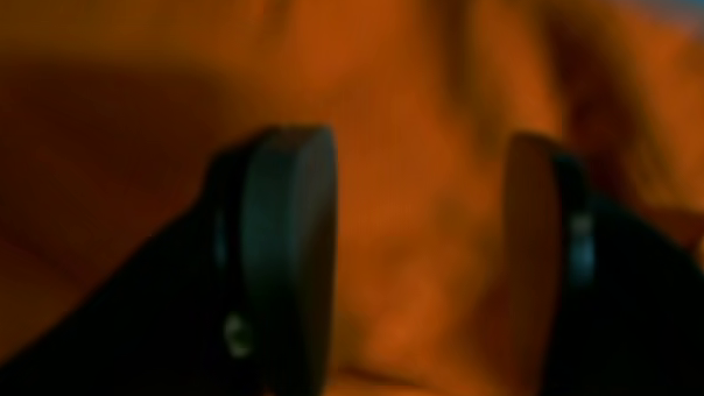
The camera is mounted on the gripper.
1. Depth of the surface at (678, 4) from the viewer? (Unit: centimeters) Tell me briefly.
Maybe 17.8cm.
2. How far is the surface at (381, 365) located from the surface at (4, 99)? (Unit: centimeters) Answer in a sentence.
I'd say 15.1cm.
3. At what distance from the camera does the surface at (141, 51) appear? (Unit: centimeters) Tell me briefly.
Close to 21.1cm.
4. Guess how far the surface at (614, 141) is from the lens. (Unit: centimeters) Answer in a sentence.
I'd say 18.5cm.
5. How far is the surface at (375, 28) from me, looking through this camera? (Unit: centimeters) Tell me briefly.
Somewhere near 19.7cm.
